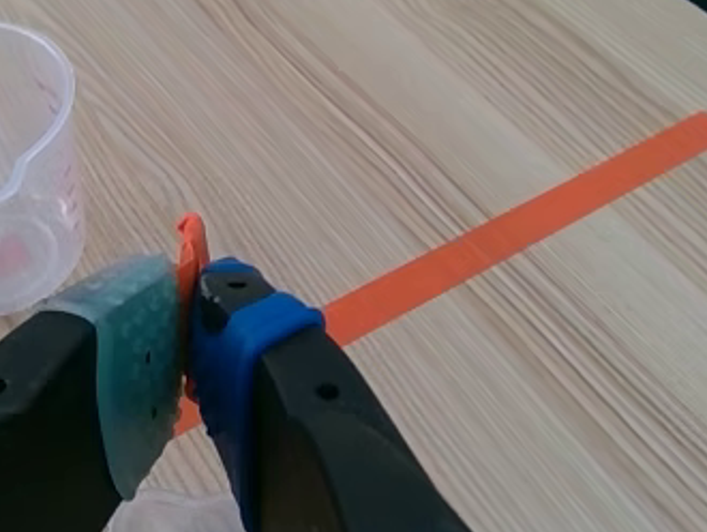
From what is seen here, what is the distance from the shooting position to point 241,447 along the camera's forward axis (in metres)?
0.103

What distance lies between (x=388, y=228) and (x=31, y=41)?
0.170 metres

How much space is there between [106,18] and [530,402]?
0.308 meters

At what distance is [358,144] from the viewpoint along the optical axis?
413mm

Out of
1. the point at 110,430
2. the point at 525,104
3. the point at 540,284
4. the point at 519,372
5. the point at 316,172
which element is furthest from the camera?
the point at 525,104

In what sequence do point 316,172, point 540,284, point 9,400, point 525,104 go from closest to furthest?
point 9,400, point 540,284, point 316,172, point 525,104

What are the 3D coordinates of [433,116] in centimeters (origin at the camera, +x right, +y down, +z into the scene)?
(3.9, -7.5, 42.8)

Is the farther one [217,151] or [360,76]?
[360,76]

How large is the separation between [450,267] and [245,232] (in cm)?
9.2

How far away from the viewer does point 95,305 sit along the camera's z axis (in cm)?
10.2

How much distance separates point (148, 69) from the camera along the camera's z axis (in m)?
0.434

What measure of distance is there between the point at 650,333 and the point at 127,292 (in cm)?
29.3

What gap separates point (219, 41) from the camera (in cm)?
45.3

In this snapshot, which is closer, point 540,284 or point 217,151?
point 540,284

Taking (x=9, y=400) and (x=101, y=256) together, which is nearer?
(x=9, y=400)

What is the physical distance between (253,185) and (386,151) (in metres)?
0.068

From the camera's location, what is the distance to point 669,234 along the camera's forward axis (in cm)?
39.1

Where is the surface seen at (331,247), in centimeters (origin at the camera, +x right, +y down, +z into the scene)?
(-1.1, -0.8, 37.2)

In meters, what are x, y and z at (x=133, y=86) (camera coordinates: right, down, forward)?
(-0.114, -0.093, 0.426)

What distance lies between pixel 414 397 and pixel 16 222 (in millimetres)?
163

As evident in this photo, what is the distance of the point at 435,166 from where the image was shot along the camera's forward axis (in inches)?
16.03

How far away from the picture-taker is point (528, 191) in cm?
40.1

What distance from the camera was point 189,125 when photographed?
0.411 meters
